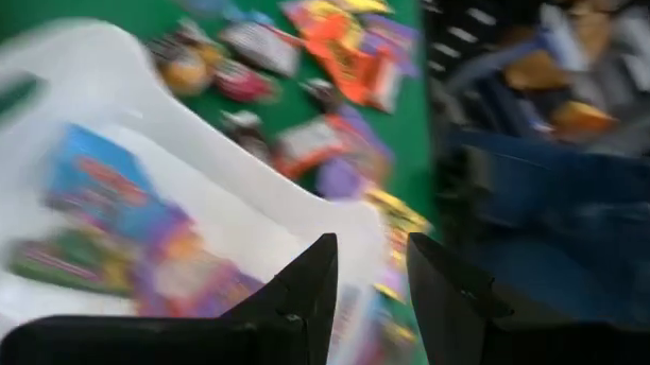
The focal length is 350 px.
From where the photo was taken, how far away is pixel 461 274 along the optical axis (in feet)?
0.24

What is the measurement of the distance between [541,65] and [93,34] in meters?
1.19

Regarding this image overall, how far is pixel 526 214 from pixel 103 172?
650 millimetres

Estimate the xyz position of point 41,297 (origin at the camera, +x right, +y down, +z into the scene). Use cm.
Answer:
(-14.7, 6.0, 17.7)

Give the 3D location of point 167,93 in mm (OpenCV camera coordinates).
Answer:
(-90, -51, 197)

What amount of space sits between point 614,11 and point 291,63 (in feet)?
4.73

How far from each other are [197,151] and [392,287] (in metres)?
0.17

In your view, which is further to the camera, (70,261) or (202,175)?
(202,175)

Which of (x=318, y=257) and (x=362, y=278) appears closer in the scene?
(x=318, y=257)

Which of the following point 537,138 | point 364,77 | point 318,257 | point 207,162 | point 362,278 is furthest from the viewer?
point 537,138

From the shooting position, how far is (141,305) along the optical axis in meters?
0.19

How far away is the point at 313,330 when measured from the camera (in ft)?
0.22

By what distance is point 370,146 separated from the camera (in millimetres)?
306

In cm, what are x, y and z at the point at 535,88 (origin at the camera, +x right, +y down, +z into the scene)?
(69.7, -31.1, 112.6)

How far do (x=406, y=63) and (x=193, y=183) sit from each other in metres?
0.27

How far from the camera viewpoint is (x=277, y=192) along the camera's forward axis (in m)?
0.22

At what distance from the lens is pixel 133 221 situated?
0.631 feet

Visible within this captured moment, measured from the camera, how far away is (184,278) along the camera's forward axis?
198 mm

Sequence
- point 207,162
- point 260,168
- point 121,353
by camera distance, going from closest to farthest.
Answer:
point 121,353, point 260,168, point 207,162

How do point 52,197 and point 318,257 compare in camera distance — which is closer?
point 318,257

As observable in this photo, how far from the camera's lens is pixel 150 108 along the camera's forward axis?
0.21 meters

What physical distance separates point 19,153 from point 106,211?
5.2 centimetres

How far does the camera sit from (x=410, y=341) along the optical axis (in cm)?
24.0
